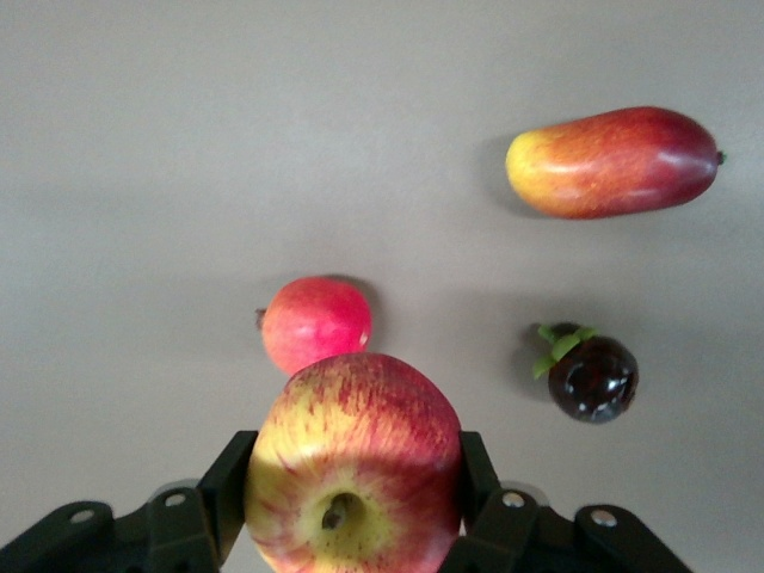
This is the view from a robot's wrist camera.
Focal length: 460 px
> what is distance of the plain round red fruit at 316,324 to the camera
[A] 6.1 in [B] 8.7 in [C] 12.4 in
C
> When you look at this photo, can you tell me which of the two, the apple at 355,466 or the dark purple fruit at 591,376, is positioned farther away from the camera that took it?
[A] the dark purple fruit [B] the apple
A
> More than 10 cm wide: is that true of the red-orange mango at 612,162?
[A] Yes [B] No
B
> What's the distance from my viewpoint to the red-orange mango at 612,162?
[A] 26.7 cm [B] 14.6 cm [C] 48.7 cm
A
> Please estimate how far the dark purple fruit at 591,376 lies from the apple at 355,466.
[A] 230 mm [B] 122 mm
A
